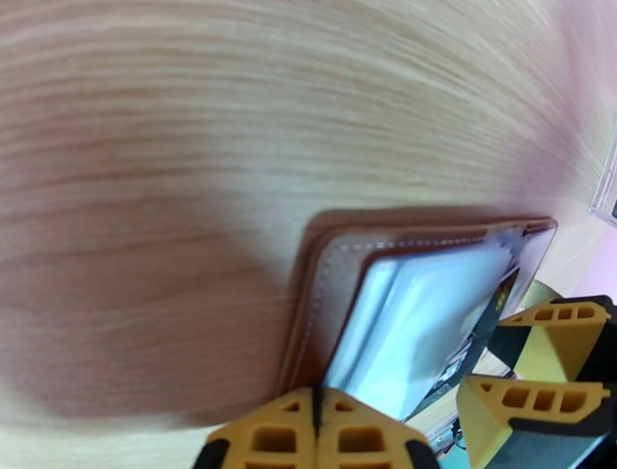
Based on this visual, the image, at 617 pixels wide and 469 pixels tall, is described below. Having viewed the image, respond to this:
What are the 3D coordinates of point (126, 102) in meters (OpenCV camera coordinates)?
(-0.024, -0.018, 0.034)

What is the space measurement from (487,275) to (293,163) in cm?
8.4

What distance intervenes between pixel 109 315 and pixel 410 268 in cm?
6.6

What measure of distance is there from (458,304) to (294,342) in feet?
0.189

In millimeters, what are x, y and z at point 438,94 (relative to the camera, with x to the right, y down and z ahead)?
(26, -30, 59)

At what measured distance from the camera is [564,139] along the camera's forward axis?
0.105 metres

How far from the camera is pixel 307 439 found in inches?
2.47

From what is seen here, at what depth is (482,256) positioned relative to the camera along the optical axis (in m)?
0.092

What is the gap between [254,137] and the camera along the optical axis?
0.047 m

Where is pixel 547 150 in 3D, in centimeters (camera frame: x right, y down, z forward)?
(9.5, -3.7, 9.9)

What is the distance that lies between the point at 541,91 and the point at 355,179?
0.263 feet

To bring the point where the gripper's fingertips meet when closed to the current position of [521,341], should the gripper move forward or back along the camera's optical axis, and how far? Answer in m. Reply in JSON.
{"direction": "forward", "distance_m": 0.033}

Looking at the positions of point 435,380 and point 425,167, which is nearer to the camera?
point 425,167

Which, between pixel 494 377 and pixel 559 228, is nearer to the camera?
pixel 494 377

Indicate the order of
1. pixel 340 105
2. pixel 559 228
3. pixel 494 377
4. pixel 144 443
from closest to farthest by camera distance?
pixel 340 105
pixel 144 443
pixel 494 377
pixel 559 228

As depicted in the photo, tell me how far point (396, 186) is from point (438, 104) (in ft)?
0.067

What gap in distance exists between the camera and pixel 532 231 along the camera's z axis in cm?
11.6

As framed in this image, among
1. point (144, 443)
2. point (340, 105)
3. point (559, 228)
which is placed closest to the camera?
point (340, 105)

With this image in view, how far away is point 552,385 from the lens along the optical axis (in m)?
0.080

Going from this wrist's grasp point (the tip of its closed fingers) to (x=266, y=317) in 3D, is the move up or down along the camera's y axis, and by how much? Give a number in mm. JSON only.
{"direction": "up", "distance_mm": 32}

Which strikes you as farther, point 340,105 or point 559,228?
point 559,228

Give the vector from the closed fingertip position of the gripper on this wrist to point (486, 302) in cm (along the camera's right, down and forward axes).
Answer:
(6.6, -2.4, 2.1)

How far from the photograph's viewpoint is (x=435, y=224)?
81mm

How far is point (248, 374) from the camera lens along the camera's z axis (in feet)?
0.251

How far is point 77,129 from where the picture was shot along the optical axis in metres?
0.032

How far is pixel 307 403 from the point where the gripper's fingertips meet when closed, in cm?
1.4

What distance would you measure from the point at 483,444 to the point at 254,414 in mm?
82
